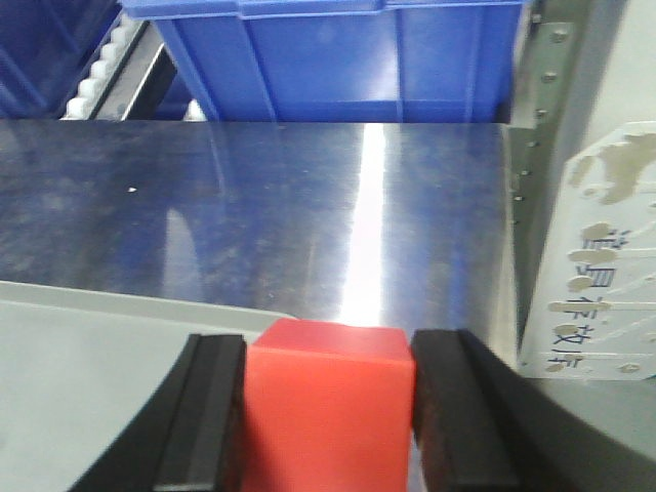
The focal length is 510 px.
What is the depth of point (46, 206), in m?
0.51
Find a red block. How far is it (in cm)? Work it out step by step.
Pixel: (328, 405)
Edges: (243, 403), (411, 415)
Size in the image = sqrt((411 - 243)**2 + (415 - 403)**2) = 168 px
Real size ~ 3.2 cm
Depth = focal length * real size / size in the image = 510 * 3.2 / 168 = 9.7 cm
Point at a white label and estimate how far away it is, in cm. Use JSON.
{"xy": [605, 256], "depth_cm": 83.6}
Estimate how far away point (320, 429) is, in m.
0.10
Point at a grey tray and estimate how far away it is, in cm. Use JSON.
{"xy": [92, 328], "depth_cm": 39.6}
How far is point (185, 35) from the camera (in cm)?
46.1
